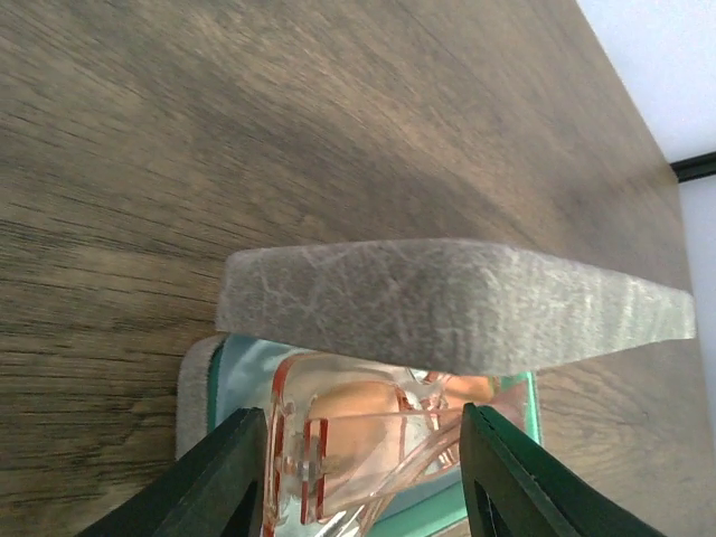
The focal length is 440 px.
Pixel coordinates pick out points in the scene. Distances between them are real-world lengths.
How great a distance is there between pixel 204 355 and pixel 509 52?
0.283 meters

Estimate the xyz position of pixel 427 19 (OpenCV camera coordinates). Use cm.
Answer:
(3.3, -12.6, 21.7)

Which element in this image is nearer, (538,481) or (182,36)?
(538,481)

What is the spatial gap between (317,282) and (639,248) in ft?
1.645

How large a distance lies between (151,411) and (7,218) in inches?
1.96

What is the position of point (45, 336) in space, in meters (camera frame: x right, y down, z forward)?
(-0.064, 0.013, 0.088)

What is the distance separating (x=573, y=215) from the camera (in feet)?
1.075

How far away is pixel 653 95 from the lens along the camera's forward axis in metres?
0.586

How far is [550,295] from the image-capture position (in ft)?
0.205

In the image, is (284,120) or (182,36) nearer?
(182,36)

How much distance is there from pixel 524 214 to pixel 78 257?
23.5 cm

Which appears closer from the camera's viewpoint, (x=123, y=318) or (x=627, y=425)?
(x=123, y=318)

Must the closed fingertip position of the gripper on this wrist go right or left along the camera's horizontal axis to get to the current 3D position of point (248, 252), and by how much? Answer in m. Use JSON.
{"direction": "left", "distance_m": 0.023}

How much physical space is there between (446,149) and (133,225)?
151 mm

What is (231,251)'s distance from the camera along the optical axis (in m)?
0.120

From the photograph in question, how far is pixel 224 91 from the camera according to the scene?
12.6 centimetres

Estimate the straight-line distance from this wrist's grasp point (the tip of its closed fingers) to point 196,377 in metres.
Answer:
0.041

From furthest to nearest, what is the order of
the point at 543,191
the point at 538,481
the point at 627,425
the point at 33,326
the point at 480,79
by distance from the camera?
the point at 627,425 → the point at 543,191 → the point at 480,79 → the point at 33,326 → the point at 538,481

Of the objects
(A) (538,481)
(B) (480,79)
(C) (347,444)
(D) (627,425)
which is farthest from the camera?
(D) (627,425)

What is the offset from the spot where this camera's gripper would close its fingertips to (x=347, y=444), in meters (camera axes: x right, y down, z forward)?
(-0.005, 0.010, 0.019)

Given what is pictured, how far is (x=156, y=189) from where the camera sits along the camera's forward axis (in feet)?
0.354

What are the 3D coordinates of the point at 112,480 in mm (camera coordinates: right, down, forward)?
(-53, 44, 92)

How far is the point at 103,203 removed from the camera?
3.90 inches

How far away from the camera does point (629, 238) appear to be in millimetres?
441

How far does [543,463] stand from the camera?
0.217 feet

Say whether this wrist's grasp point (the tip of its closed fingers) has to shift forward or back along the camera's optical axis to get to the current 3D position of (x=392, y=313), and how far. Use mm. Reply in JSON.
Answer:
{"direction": "back", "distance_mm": 37}

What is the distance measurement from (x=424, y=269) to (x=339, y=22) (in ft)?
0.488
